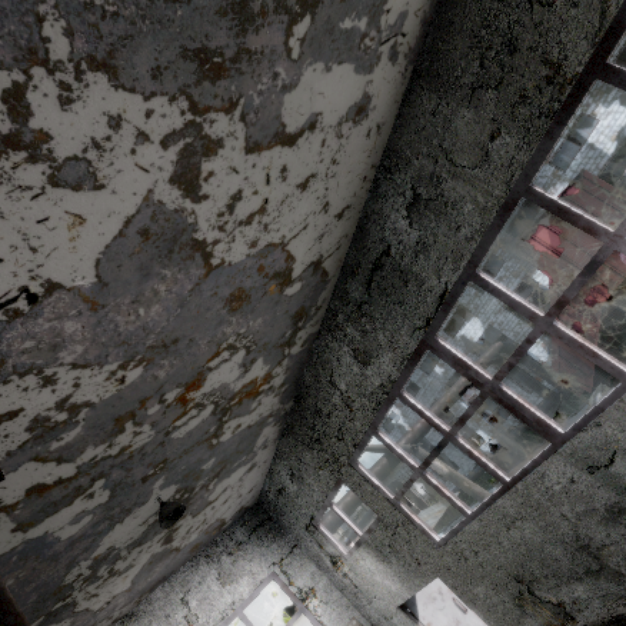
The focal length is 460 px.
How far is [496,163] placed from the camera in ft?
18.5

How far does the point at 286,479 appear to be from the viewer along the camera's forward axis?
12.0 meters

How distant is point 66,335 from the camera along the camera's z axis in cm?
419

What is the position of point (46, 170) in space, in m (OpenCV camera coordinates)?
(-1.84, -0.97, 3.22)

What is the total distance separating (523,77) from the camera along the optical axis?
5.17m

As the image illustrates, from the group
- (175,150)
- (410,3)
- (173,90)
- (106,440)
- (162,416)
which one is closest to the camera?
(173,90)

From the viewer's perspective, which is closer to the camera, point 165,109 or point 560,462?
point 165,109

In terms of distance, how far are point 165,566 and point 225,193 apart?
10.1 m

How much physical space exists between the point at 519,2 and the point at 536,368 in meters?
21.9

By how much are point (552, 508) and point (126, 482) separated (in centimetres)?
652

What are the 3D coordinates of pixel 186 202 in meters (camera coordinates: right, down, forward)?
(-1.19, -1.02, 4.36)

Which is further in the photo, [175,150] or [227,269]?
[227,269]

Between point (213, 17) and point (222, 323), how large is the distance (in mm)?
3496

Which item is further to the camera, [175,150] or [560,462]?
[560,462]

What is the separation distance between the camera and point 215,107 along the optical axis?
157 inches

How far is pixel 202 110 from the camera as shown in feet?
12.8

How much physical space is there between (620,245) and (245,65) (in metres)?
4.31

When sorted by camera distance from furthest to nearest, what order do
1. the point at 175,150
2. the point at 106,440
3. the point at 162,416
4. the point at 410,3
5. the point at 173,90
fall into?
the point at 162,416 → the point at 106,440 → the point at 410,3 → the point at 175,150 → the point at 173,90

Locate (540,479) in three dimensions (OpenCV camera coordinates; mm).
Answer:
(3446, 2548, 6802)

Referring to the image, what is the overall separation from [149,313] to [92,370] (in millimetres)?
835

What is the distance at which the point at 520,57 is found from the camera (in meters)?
5.12

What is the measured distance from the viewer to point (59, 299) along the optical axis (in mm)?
3906

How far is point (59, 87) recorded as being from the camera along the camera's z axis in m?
2.99
